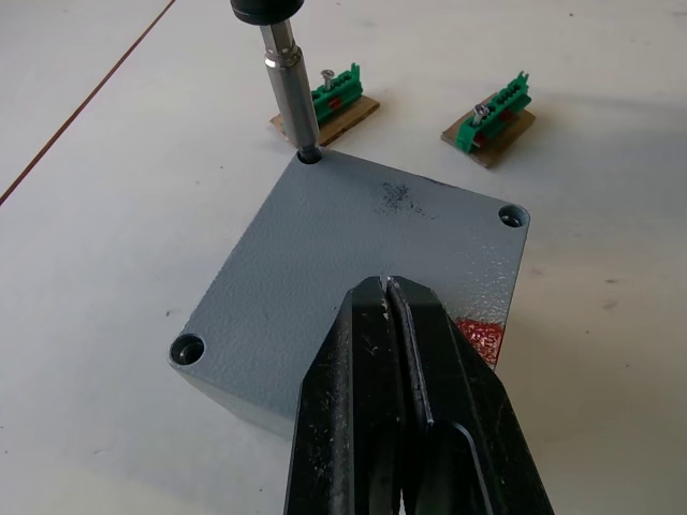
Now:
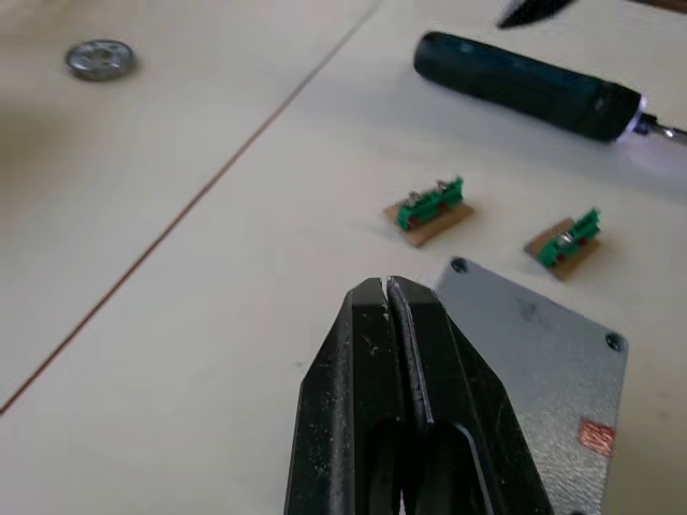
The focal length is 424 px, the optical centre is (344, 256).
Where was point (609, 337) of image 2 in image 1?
[504, 211]
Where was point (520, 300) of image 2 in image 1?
[386, 185]
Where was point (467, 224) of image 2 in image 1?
[372, 121]
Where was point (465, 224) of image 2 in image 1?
[370, 121]
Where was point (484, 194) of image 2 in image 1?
[391, 82]
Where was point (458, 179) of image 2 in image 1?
[354, 68]
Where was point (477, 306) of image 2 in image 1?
[327, 200]
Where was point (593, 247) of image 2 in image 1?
[526, 123]
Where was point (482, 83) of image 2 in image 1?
out of view
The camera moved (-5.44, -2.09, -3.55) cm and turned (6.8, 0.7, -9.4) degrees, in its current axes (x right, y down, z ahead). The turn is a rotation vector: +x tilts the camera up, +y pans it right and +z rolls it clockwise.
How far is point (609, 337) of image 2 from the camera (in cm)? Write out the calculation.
Match in image 1: (504, 211)
Lens distortion: small
Without the rotation = (504, 211) rotated by (-6.8, -0.7, 9.4) degrees = (499, 287)
Shift in x = 499 - 609 = -110 px
Pixels from centre = 499 - 344 = 155 px
Depth = (focal length × move right - pixels from centre × move ahead) / shift = (424 × (-5.44) - 155 × (-3.55)) / (-110) = (-2306.56 - (-550.25)) / (-110) = -1756.31 / (-110) = 16.0 cm
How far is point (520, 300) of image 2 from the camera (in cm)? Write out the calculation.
Match in image 1: (386, 185)
Lens distortion: small
Without the rotation = (386, 185) rotated by (-6.8, -0.7, 9.4) degrees = (387, 243)
Shift in x = 387 - 520 = -133 px
Pixels from centre = 387 - 344 = 43 px
Depth = (focal length × move right - pixels from centre × move ahead) / shift = (424 × (-5.44) - 43 × (-3.55)) / (-133) = (-2306.56 - (-152.65)) / (-133) = -2153.91 / (-133) = 16.2 cm
